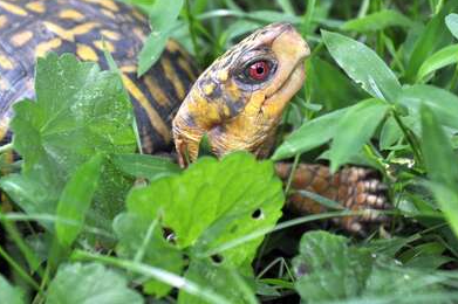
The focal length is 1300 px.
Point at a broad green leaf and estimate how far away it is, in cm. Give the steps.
Pixel: (72, 132)
Edges: (53, 213), (76, 59)
Apparent span = sqrt((76 - 53)**2 + (213 - 59)**2) = 156 px
Actual span ~ 4.1 cm
Distance from the camera = focal length * actual span / apparent span = 1300 * 4.1 / 156 = 34.2 cm
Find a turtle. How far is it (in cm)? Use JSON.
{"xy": [154, 95], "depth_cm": 41.9}
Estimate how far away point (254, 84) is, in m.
0.370
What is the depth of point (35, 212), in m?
0.323
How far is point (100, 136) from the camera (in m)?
0.343
